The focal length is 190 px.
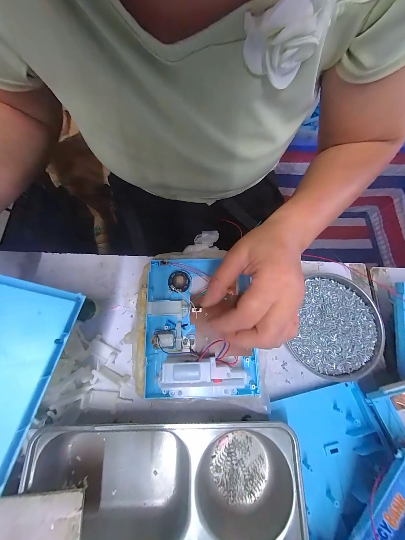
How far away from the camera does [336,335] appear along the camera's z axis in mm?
266

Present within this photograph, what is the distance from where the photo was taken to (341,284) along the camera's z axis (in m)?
0.28

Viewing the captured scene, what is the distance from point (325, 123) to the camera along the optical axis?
251 millimetres

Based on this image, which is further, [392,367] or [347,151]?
[392,367]

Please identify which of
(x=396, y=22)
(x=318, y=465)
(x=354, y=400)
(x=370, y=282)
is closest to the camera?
(x=396, y=22)

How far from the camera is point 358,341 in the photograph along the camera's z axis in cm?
26.0

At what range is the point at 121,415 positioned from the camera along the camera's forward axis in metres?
0.24

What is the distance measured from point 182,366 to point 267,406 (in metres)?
0.11

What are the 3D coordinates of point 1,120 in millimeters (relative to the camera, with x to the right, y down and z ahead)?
(-258, -191, 243)

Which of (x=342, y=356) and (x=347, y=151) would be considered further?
(x=342, y=356)

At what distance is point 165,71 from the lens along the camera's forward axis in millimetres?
156

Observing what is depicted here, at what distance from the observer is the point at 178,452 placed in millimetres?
224

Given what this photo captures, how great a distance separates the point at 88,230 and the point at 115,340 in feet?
2.44

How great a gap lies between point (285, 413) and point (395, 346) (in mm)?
173

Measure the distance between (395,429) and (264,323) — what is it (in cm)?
23.7

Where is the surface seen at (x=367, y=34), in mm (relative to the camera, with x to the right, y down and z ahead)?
(126, -181, 146)

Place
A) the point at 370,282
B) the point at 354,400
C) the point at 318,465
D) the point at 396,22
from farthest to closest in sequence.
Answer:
the point at 370,282
the point at 354,400
the point at 318,465
the point at 396,22

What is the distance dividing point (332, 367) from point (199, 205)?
1.096 feet

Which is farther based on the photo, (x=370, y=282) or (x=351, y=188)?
(x=370, y=282)

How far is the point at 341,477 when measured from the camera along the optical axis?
0.22 meters

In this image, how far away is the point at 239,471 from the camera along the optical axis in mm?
223

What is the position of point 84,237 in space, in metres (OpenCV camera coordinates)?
(-0.511, -0.142, 0.821)

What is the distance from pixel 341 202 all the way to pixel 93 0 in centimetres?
28.7
